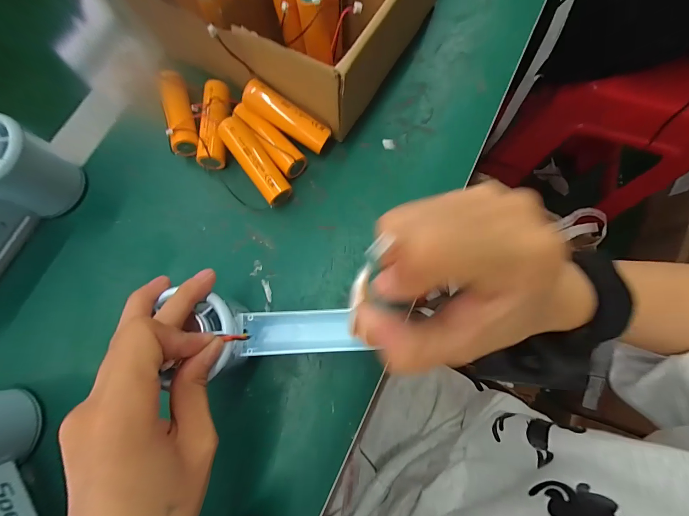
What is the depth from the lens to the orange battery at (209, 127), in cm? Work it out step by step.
Edges: (217, 79), (210, 170)
Physical span across the view ≈ 7.5 cm
Span in the image = √((217 − 210)² + (170 − 79)²) = 91 px
Focal length ≈ 310 px
Distance = focal length × physical span / span in the image = 310 × 7.5 / 91 = 25.5 cm
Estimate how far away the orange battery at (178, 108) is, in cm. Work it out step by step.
Edges: (167, 70), (188, 157)
Physical span across the view ≈ 7.5 cm
Span in the image = √((188 − 167)² + (157 − 70)²) = 89 px
Distance = focal length × physical span / span in the image = 310 × 7.5 / 89 = 26.1 cm
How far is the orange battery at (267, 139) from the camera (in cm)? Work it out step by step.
Edges: (240, 102), (301, 174)
Physical span across the view ≈ 7.5 cm
Span in the image = √((301 − 240)² + (174 − 102)²) = 94 px
Distance = focal length × physical span / span in the image = 310 × 7.5 / 94 = 24.7 cm
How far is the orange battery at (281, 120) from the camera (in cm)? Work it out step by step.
Edges: (244, 88), (325, 143)
Physical span across the view ≈ 7.8 cm
Span in the image = √((325 − 244)² + (143 − 88)²) = 98 px
Distance = focal length × physical span / span in the image = 310 × 7.8 / 98 = 24.7 cm
